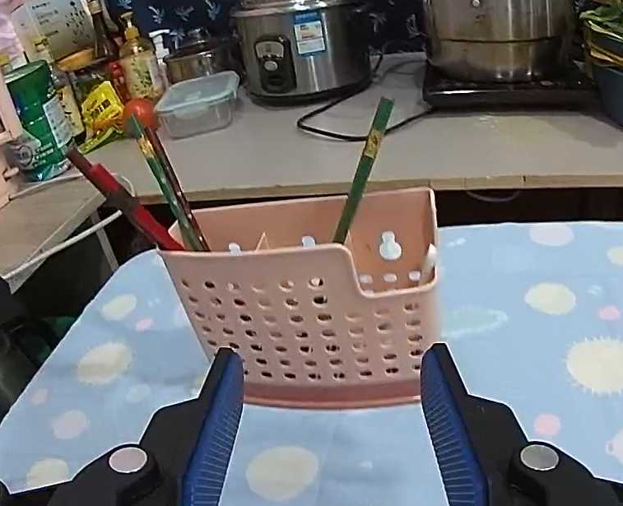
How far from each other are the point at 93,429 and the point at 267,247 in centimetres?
22.5

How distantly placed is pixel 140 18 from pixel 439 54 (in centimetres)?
83.1

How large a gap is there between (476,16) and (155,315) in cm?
59.3

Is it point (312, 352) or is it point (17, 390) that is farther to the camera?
point (17, 390)

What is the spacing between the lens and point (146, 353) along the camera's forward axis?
476 mm

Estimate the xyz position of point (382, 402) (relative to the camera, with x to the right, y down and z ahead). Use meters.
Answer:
(0.052, 0.112, 0.369)

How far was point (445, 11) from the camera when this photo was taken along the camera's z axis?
0.69 m

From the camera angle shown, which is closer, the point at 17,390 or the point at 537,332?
the point at 537,332

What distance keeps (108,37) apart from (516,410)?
112.6 cm

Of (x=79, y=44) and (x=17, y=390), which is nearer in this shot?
(x=17, y=390)

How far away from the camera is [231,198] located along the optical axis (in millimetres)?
699

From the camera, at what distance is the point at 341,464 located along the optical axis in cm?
33.2

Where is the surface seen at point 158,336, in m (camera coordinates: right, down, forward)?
(-0.155, 0.084, 0.496)

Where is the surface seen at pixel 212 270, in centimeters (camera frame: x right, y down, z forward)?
(-6.4, 1.1, 32.9)

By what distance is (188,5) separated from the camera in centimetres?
114.2

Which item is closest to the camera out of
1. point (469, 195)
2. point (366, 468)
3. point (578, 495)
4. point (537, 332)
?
point (578, 495)

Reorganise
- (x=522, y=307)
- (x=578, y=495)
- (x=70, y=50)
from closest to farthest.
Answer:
(x=578, y=495), (x=522, y=307), (x=70, y=50)

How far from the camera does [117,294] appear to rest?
1.895 ft

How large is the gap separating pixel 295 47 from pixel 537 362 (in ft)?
2.21

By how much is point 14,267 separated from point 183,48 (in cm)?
73.6

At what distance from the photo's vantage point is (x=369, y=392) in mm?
367

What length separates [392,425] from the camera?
1.156ft

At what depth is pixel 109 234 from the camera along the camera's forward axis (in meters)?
0.79
